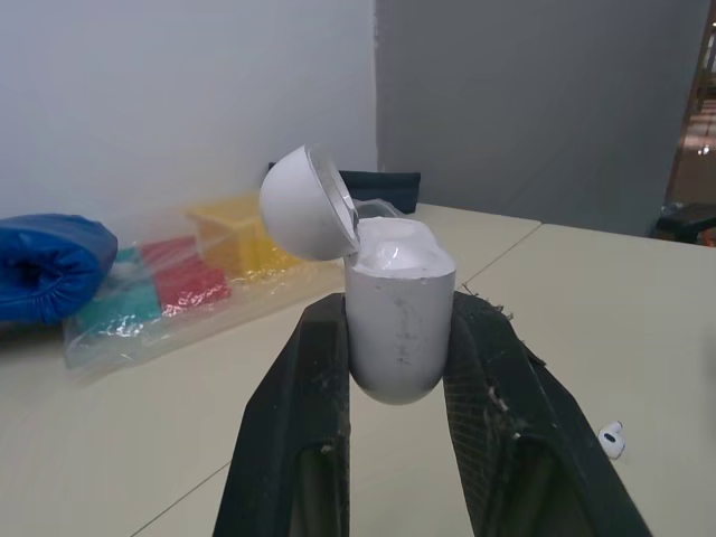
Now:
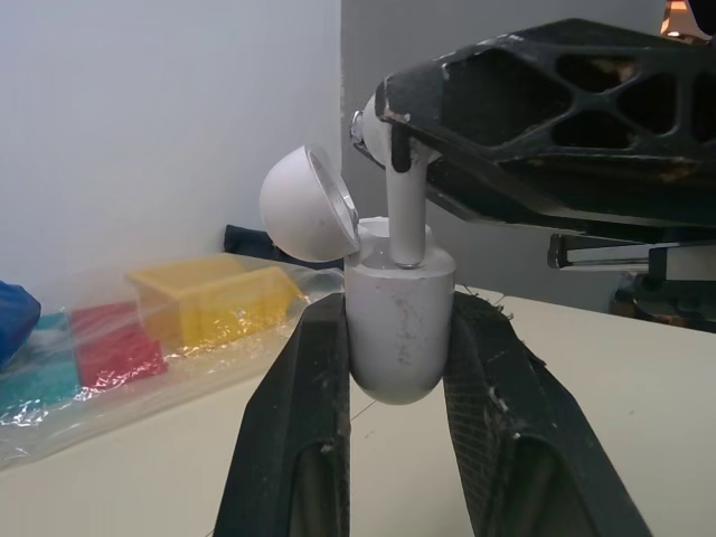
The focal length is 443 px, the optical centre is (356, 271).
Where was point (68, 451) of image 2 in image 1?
[163, 357]
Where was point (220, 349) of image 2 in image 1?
[280, 273]
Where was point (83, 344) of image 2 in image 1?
[160, 270]
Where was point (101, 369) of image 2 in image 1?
[181, 290]
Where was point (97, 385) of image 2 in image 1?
[179, 303]
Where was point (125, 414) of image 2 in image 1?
[205, 328]
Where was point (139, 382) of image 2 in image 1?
[213, 301]
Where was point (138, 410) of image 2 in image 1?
[215, 325]
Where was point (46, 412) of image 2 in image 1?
[141, 325]
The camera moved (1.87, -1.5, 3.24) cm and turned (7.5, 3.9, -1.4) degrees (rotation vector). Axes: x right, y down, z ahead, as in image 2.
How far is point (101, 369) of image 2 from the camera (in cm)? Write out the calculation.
Match in image 1: (181, 290)
Lens distortion: small
Corrected for the turn = (181, 290) rotated by (-7.5, -3.9, 1.4) degrees = (141, 345)
Shift in x = 141 − 101 = 40 px
Pixels from centre = 141 − 356 = -215 px
Depth = (focal length × move right − pixels from centre × move ahead) ÷ shift = (443 × 1.87 − (-215) × 3.24) ÷ 40 = (828.41 − (-696.6)) ÷ 40 = 1525.01 ÷ 40 = 38.1 cm
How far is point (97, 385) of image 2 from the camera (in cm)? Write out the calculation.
Match in image 1: (179, 303)
Lens distortion: small
Corrected for the turn = (179, 303) rotated by (-7.5, -3.9, 1.4) degrees = (138, 359)
Shift in x = 138 − 97 = 41 px
Pixels from centre = 138 − 356 = -218 px
Depth = (focal length × move right − pixels from centre × move ahead) ÷ shift = (443 × 1.87 − (-218) × 3.24) ÷ 41 = (828.41 − (-706.32)) ÷ 41 = 1534.73 ÷ 41 = 37.4 cm
